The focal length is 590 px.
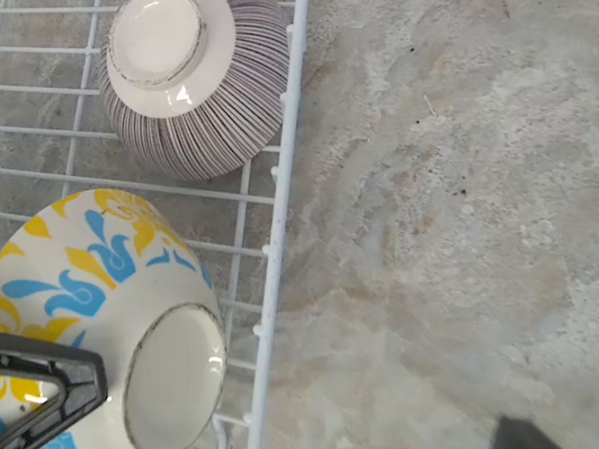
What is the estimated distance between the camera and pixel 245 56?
271mm

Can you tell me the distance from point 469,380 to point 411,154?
0.337 feet

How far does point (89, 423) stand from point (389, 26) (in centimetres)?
23.6

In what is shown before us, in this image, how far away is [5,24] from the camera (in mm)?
387

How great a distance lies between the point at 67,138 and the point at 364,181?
193 millimetres

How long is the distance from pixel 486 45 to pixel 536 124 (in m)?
0.04

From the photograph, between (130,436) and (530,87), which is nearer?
(130,436)

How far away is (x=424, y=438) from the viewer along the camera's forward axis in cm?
30.4

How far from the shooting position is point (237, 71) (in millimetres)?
270

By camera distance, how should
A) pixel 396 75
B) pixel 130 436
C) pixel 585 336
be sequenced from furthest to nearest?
pixel 396 75 → pixel 585 336 → pixel 130 436

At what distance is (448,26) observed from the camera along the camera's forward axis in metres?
0.32

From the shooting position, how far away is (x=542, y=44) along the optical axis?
0.30m

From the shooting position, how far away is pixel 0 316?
206mm

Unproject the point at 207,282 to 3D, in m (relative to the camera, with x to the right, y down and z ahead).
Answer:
(-0.040, 0.021, 0.248)

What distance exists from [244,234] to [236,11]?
11.7cm

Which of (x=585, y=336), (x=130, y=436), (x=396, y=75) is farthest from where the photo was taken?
(x=396, y=75)

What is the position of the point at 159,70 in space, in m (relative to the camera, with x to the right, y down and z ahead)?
(-0.066, -0.067, 0.258)

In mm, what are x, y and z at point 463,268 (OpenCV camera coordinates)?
(76, 17, 305)

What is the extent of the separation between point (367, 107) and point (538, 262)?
0.350ft

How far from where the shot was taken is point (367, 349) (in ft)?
1.03

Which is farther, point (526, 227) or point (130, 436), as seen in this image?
point (526, 227)

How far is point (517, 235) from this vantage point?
301 mm

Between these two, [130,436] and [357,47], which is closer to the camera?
[130,436]
